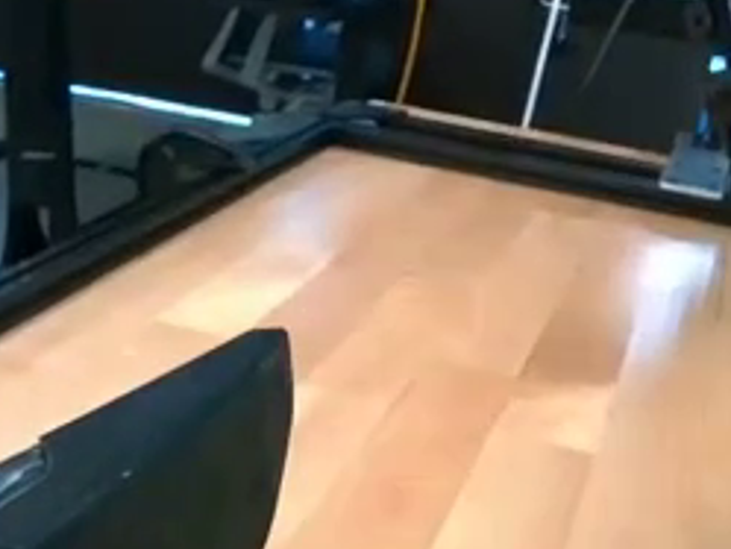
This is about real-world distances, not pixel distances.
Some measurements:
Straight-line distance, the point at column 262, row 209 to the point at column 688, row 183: 33.7 centimetres.
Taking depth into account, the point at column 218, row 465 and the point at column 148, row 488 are 1.3 centimetres apart.
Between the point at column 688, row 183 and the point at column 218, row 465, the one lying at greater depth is the point at column 688, row 183.
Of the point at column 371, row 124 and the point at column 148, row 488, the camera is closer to the point at column 148, row 488.
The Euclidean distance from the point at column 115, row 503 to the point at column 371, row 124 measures 78.9 centimetres.
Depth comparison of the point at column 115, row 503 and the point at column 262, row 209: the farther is the point at column 262, row 209.
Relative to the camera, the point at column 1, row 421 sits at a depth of 40.9 centimetres.
